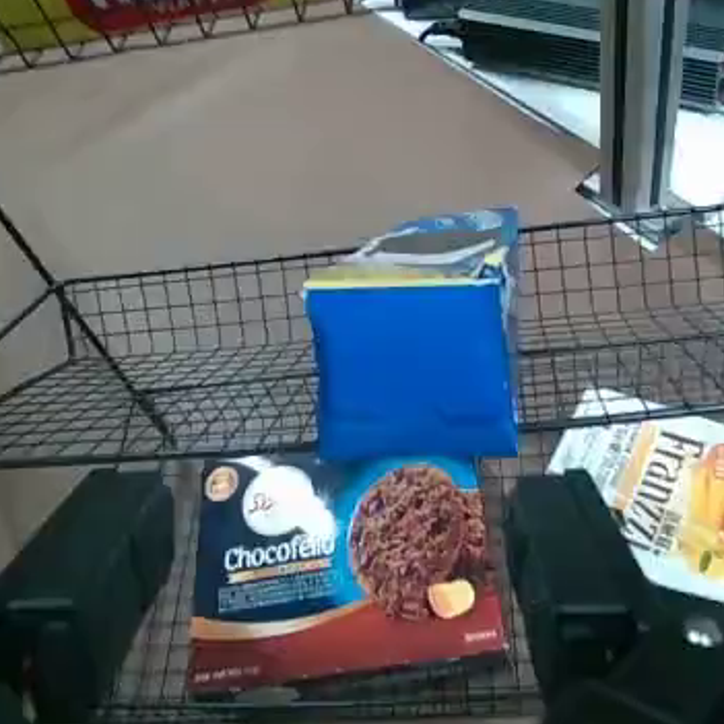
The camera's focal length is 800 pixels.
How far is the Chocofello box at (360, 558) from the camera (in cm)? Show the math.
Real size ≈ 15.1 cm
Endpoints: (196, 579), (485, 543)
Apparent size = √((485 - 196)² + (579 - 543)²) = 291 px
Depth = focal length × real size / apparent size = 800 × 15.1 / 291 = 41.5 cm
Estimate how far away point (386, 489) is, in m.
0.430
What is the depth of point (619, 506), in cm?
41.5
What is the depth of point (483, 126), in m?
0.714
